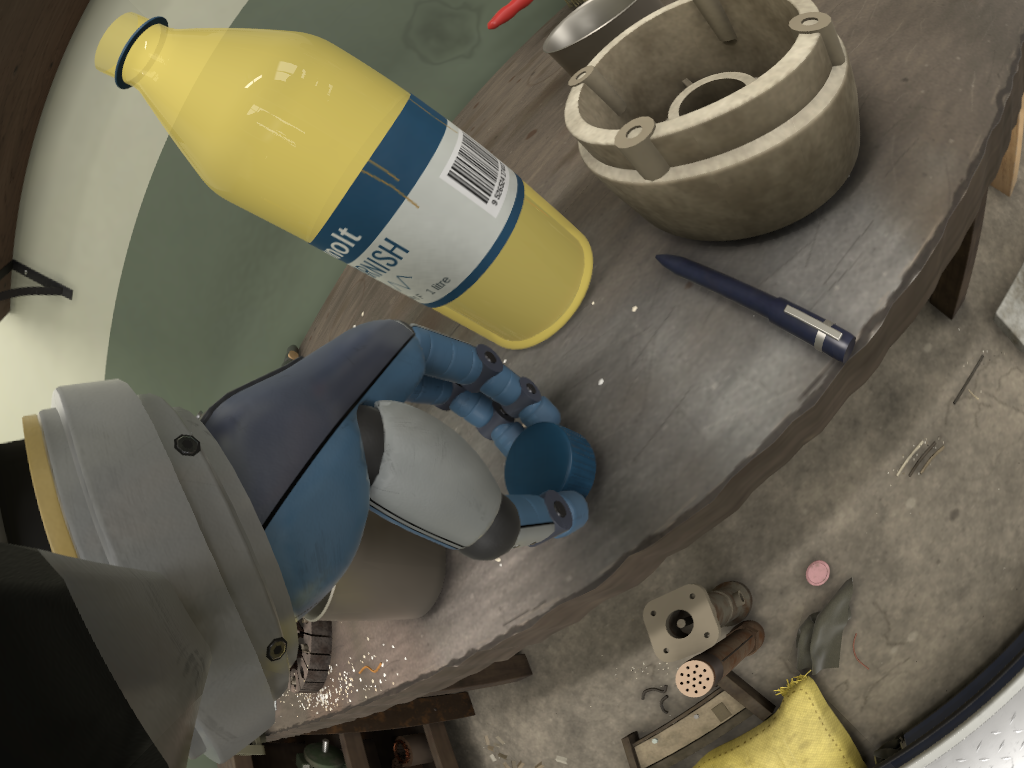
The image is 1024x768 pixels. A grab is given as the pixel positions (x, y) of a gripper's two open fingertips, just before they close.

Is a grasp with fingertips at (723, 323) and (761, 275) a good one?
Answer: Yes

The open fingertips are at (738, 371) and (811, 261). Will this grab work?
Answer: Yes

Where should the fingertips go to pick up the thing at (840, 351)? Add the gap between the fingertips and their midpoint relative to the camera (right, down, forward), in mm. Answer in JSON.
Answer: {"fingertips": [[720, 331], [762, 266]], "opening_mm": 31, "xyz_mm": [84, -31, 131]}

